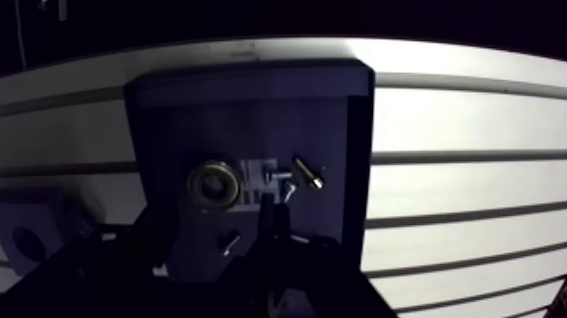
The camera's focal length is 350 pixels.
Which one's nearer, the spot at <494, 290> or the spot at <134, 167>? spot at <134, 167>
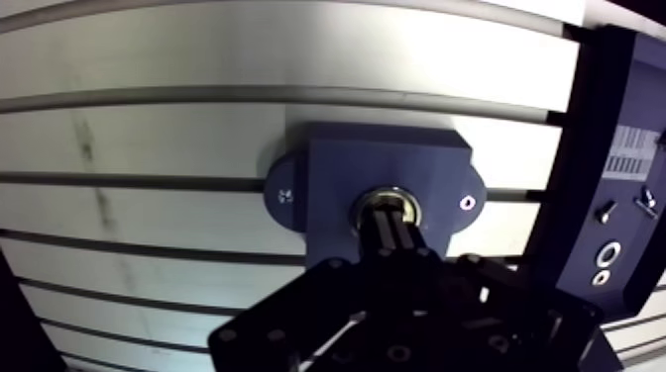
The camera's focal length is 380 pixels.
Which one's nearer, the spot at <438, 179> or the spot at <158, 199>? spot at <438, 179>
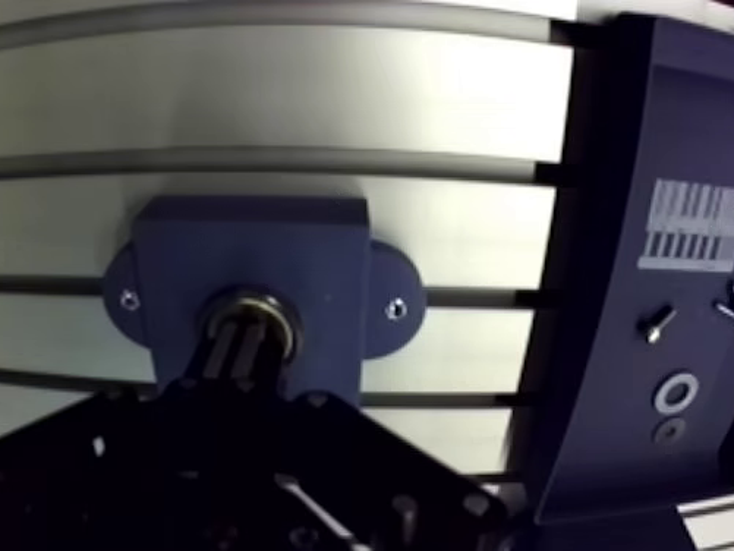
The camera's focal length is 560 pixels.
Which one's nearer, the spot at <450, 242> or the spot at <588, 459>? spot at <450, 242>
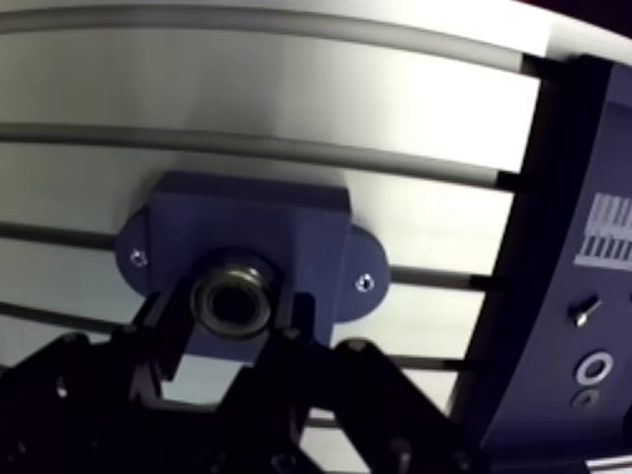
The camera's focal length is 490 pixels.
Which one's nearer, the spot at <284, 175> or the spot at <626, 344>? spot at <284, 175>
